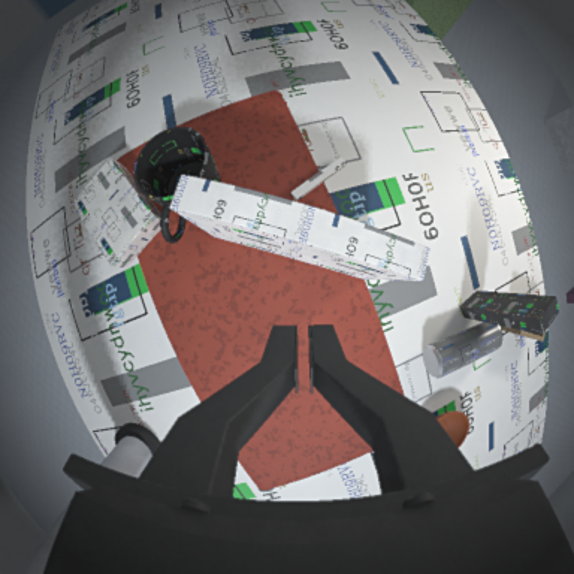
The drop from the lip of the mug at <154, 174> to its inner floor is 0.09 meters.
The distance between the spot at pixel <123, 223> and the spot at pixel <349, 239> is 0.28 meters.
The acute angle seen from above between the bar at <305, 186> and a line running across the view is 40 degrees.
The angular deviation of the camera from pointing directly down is 3 degrees.
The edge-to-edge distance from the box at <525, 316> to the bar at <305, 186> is 0.28 meters.
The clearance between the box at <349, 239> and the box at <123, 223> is 0.07 meters.
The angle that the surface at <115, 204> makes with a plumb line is 90 degrees.
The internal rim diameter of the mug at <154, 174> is 0.08 meters.
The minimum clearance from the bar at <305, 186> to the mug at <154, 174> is 0.09 meters.
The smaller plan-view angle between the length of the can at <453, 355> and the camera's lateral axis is 14 degrees.
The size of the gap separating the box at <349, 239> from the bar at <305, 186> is 0.05 meters.
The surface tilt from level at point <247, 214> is 0 degrees.
